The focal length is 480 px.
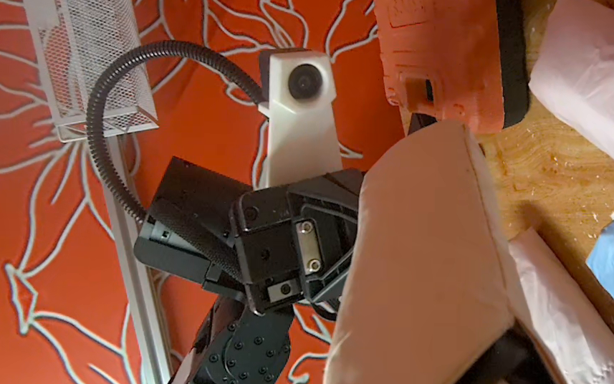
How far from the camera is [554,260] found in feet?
1.188

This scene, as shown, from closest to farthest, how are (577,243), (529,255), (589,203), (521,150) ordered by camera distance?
(589,203) < (577,243) < (529,255) < (521,150)

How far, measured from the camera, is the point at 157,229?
0.389 m

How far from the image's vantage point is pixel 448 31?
15.18 inches

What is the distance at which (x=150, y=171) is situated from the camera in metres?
0.795

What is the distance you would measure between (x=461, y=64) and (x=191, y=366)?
307 millimetres

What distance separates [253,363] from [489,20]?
0.307 metres

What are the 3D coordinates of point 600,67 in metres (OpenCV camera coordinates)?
(0.153, -0.062, 0.222)

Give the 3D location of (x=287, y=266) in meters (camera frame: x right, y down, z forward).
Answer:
(-0.008, 0.043, 0.315)

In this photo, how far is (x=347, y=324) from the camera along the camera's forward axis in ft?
0.364

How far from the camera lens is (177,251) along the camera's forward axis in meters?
0.387

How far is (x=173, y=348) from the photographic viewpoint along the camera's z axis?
79.2cm

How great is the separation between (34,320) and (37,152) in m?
0.213

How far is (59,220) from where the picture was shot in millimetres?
787

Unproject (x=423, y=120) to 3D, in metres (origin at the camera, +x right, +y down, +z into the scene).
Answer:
(0.150, -0.087, 0.599)

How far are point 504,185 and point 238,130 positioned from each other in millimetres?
464

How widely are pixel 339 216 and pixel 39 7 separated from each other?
1.633 feet

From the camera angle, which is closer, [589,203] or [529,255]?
[589,203]

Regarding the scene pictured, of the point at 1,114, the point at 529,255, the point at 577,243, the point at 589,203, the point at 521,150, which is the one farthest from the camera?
the point at 1,114

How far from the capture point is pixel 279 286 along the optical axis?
32.0 centimetres

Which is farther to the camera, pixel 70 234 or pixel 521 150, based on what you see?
pixel 70 234

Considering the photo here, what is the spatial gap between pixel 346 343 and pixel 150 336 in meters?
0.722

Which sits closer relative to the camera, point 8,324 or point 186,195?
point 186,195
